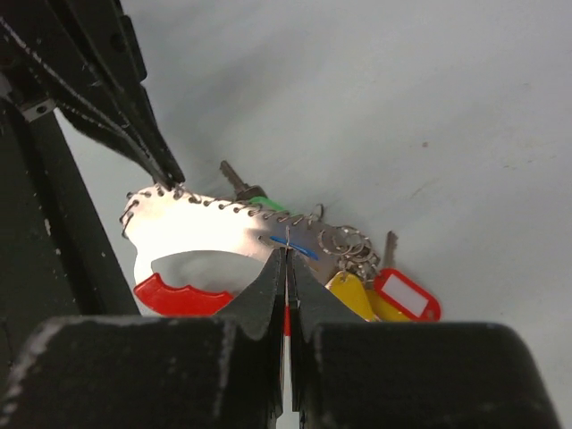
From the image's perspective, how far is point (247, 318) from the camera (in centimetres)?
7.7

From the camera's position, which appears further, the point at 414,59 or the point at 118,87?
the point at 414,59

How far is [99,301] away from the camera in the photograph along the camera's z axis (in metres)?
0.282

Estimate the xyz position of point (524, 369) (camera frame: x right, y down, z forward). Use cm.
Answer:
(2.1, 1.4, 3.1)

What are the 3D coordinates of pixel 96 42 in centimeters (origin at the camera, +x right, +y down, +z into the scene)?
(-9.4, -8.5, 16.8)

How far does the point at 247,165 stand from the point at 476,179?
169 mm

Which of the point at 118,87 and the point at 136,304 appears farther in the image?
the point at 136,304

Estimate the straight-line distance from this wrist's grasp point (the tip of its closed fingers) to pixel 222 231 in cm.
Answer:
10.1

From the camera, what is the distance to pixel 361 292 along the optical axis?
227mm

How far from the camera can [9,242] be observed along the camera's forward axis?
29.1cm

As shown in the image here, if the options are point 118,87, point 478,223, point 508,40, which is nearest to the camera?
point 118,87

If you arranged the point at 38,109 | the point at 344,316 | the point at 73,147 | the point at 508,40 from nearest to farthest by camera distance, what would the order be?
the point at 344,316 < the point at 38,109 < the point at 508,40 < the point at 73,147

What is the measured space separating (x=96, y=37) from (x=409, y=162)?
20.8cm

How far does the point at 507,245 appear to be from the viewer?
233 millimetres

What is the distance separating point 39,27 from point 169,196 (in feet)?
0.351

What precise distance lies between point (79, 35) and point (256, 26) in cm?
17.5

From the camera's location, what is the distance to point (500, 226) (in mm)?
237

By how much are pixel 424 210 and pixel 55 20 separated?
23.6cm

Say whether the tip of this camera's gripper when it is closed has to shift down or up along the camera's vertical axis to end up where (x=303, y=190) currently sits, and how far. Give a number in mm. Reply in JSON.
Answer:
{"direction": "up", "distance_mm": 37}

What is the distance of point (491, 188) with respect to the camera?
243 mm

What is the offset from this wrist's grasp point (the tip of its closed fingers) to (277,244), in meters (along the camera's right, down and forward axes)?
(-0.007, 0.002, 0.091)

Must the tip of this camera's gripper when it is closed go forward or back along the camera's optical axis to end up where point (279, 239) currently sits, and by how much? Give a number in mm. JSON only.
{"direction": "forward", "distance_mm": 90}

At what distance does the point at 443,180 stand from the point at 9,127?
0.382m

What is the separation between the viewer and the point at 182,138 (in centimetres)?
29.1

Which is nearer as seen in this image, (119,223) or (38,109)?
(38,109)

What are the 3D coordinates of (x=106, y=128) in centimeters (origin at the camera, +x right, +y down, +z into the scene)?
(-10.6, -5.1, 20.1)

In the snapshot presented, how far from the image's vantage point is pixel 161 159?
0.199 metres
